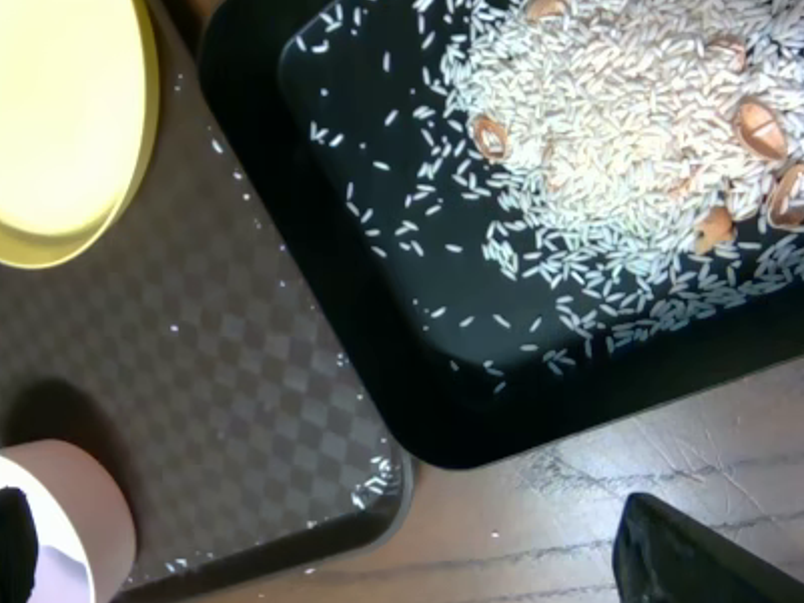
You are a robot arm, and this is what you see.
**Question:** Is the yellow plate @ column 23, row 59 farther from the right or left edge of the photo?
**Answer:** right

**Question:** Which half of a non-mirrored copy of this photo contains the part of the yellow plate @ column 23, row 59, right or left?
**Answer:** left

